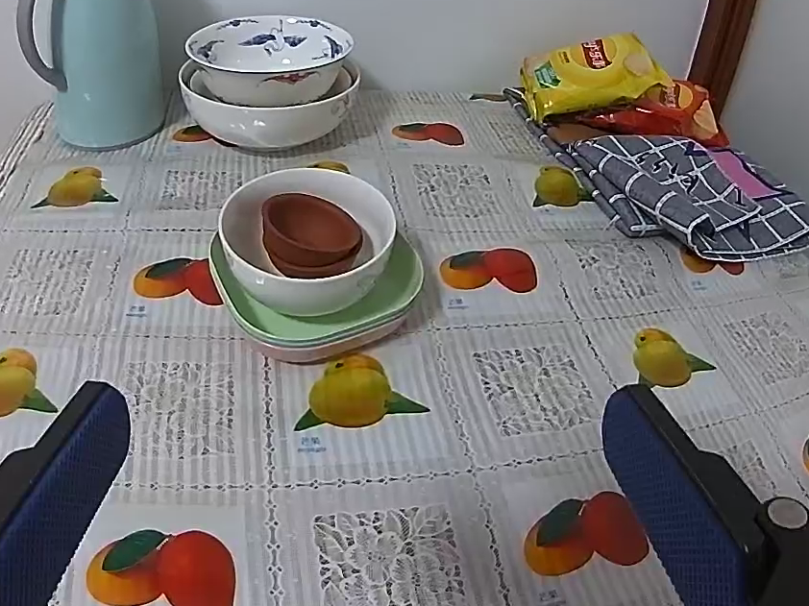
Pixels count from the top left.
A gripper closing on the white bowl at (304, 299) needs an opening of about 11.8 cm.
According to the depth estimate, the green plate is 41.7 cm from the camera.
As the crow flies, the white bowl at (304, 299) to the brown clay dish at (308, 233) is 6.9 cm.
